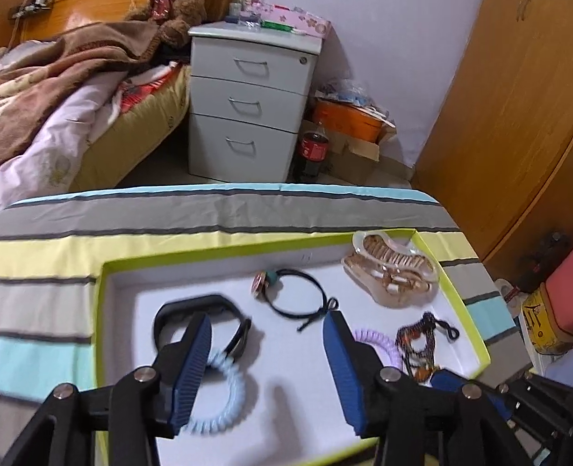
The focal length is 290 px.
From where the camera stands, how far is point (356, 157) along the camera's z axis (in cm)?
114.1

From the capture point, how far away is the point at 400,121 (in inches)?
49.19

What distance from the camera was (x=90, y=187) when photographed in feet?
1.776

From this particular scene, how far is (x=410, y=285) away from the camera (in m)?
0.226

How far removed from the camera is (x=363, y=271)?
9.13 inches

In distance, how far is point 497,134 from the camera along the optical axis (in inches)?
26.74

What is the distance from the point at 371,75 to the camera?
3.691 feet

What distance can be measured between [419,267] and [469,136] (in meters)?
0.920

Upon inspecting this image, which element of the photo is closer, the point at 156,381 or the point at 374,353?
the point at 156,381

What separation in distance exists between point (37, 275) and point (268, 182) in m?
0.940

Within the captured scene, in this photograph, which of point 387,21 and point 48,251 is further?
point 387,21

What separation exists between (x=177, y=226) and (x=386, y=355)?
209 mm

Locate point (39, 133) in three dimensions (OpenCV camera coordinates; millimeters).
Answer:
(-483, -208, 387)

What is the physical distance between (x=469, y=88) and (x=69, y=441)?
1.302 m

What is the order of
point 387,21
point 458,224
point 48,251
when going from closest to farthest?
point 48,251 < point 458,224 < point 387,21

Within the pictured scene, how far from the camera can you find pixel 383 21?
0.943m

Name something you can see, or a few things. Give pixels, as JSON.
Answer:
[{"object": "black hair tie", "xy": [297, 296]}]

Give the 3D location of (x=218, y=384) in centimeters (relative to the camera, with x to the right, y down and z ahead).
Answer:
(-4.2, 9.7, 16.1)
